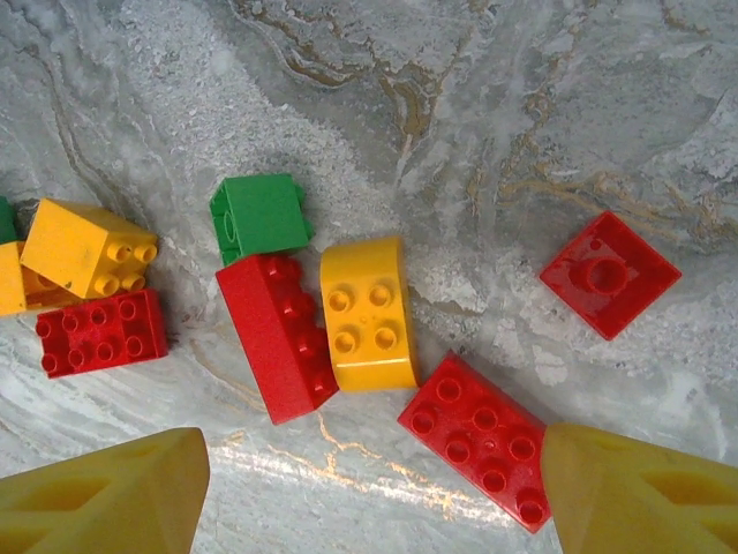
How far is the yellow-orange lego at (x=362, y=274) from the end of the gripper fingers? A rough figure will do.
9 cm
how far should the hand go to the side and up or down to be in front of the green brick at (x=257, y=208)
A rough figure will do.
left: 5 cm, up: 2 cm
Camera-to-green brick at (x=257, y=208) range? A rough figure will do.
18 cm
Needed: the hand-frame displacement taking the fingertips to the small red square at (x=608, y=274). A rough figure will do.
right: 8 cm, up: 1 cm, forward: 7 cm
